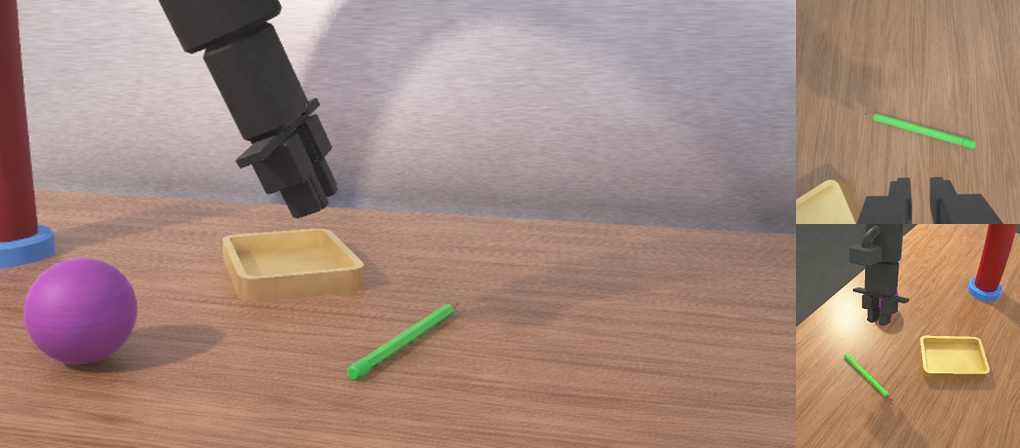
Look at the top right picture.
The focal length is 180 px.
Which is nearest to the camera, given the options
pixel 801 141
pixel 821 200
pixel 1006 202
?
pixel 1006 202

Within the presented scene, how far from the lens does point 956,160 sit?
21.8 cm

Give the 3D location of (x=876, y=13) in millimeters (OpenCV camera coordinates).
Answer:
(-50, -156, 294)

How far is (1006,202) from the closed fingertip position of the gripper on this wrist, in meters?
0.129

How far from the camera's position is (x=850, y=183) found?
0.233 metres

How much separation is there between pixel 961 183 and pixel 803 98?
0.821 ft

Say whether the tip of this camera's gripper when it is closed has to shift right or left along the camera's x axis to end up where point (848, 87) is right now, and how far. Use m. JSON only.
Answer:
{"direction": "left", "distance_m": 0.095}

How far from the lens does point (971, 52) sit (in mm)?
249

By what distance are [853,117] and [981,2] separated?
0.246 meters

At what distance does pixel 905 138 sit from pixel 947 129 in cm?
5.4

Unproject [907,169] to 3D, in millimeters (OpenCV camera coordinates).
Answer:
(-1, 70, 225)

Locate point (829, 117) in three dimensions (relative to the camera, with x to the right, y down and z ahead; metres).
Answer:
(-0.111, 0.008, 0.262)

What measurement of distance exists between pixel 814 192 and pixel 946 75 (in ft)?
0.715

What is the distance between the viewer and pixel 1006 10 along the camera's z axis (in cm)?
25.5

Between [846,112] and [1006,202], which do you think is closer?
[1006,202]

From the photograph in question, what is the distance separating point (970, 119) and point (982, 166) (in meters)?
0.056

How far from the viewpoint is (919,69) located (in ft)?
0.840

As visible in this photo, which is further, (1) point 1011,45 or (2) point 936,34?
(2) point 936,34

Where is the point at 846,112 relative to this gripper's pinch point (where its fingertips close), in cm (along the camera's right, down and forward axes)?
(-9.4, -5.4, 13.3)

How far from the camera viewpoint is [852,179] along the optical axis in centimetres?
23.4

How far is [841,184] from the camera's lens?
0.723ft

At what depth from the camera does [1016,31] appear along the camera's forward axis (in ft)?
0.804

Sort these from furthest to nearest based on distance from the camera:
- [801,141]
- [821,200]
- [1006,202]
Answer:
[801,141], [821,200], [1006,202]

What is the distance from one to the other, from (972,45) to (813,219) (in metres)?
0.304

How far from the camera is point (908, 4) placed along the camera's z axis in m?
0.287

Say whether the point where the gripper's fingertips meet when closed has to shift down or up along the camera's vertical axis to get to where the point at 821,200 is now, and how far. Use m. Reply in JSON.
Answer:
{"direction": "down", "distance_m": 0.055}
